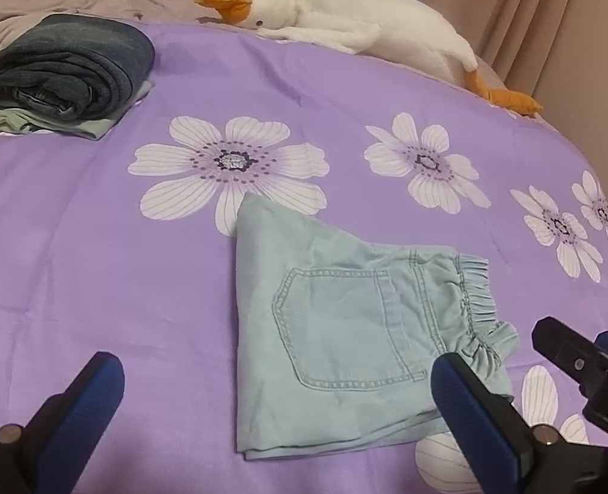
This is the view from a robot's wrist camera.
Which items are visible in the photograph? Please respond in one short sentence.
A pale blue-green pair of trousers, a dark garment atop a pale one, a white plush toy with orange feet, and a purple floral bedspread are visible.
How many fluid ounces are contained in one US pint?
16 fluid ounces
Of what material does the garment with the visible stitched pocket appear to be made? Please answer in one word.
Denim
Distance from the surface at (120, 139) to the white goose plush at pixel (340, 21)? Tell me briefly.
Close to 59.6 centimeters.
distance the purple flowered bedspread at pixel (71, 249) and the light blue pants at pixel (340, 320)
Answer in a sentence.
My estimate is 23.1 centimeters.
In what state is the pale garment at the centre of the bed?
Folded and lying flat
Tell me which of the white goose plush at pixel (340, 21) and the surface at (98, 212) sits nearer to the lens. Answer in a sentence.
The surface at (98, 212) is closest.
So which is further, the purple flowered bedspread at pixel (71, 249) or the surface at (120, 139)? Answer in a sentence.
That's the surface at (120, 139).
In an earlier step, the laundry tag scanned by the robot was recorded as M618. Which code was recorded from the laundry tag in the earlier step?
The code recorded from the laundry tag was M618.
